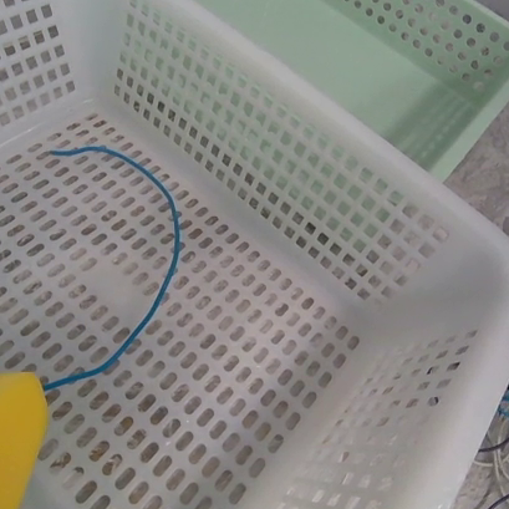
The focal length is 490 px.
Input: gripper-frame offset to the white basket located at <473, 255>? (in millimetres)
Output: right 97 mm; down 55 mm; forward 151 mm
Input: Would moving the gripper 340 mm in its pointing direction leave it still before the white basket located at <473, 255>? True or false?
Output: false
